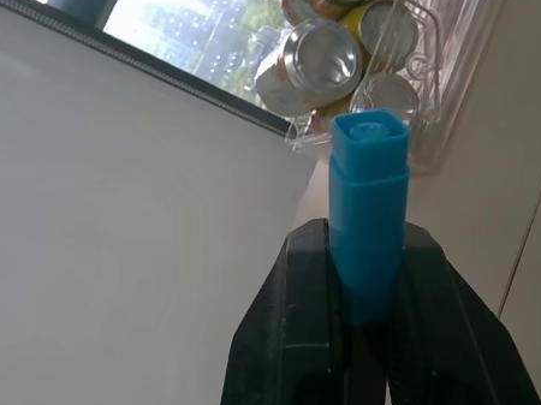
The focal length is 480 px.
Input: Is distance camera to the blue pen near (368, 206) smaller than 5 inches?
Output: Yes.
Input: Next: depth of the surface at (396, 108) minus depth of the surface at (287, 248).
Output: 9.9 inches.
Input: What distance separates the surface at (340, 97) from the camera?
Output: 13.6 inches.
Input: Tell me how far into the scene the surface at (361, 314) sits, measured from the camera.
Output: 2.9 inches.
Input: Does the camera see the surface at (406, 299) from a shorter distance than the surface at (156, 328)?
Output: Yes.
Input: Work out how far the surface at (446, 149) is from the camera's viewpoint.
Output: 13.2 inches.
Input: Using depth, how far is the surface at (156, 328) from the blue pen near (368, 206)?
Output: 24.9 inches.
